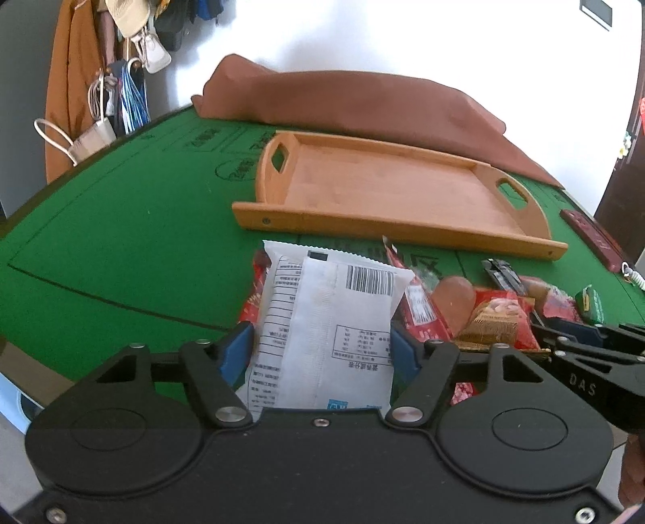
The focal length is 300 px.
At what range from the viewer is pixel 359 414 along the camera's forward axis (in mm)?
61

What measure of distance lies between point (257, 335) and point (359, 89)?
59.9 centimetres

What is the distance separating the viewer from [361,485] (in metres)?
0.040

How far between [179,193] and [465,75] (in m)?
1.059

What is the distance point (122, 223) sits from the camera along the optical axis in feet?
0.906

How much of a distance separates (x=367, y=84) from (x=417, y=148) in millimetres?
228

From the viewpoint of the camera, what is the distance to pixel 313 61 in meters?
0.922

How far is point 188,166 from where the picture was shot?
39.8cm

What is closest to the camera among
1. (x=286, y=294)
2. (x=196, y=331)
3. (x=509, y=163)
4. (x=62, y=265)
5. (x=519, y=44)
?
(x=286, y=294)

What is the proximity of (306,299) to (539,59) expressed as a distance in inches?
51.56

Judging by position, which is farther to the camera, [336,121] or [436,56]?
[436,56]

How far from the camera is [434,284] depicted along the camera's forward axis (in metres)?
0.249

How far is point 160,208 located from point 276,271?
22.5 centimetres

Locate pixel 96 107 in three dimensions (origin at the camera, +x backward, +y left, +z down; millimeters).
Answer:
(-677, 719, -468)

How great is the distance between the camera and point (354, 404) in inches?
4.77

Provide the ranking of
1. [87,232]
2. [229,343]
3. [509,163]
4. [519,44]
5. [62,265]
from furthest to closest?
[519,44] > [509,163] > [87,232] > [62,265] > [229,343]

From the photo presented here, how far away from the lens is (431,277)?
25.5 centimetres

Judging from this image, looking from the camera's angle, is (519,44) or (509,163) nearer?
(509,163)

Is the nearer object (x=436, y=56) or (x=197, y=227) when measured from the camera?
(x=197, y=227)

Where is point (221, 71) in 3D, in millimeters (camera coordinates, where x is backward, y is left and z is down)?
(-536, 214, -392)

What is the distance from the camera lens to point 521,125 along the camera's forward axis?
0.937 m

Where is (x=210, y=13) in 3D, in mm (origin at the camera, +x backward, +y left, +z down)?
(-639, 330, -717)

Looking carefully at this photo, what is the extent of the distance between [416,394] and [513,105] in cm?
126.8
